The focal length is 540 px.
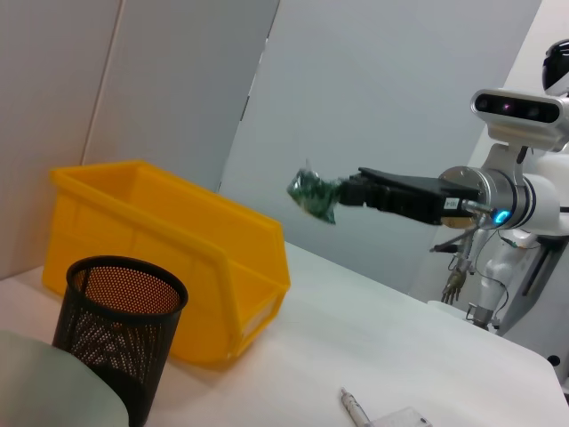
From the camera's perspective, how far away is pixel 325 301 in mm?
736

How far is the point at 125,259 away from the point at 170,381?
122mm

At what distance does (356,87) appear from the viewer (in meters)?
0.904

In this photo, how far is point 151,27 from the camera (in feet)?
1.906

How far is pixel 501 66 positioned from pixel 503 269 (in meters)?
1.129

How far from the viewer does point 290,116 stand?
925 millimetres

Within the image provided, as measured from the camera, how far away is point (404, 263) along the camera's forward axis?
977 millimetres

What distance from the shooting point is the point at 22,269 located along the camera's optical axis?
0.545 m

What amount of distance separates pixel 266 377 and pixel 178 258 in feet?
0.490

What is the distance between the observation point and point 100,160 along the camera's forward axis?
1.948 feet

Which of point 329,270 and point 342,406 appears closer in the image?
point 342,406

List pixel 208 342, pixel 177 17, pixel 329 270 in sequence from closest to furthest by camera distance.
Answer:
pixel 208 342 → pixel 177 17 → pixel 329 270

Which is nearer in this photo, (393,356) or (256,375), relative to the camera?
(256,375)

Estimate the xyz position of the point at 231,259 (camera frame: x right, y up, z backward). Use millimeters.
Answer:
(-51, -48, -588)

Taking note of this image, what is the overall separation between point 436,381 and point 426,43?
53.4 centimetres

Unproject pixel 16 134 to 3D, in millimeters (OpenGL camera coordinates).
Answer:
(-223, 69, -467)

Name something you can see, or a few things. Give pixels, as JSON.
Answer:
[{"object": "wad", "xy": [313, 195]}]

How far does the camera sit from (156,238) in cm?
46.9
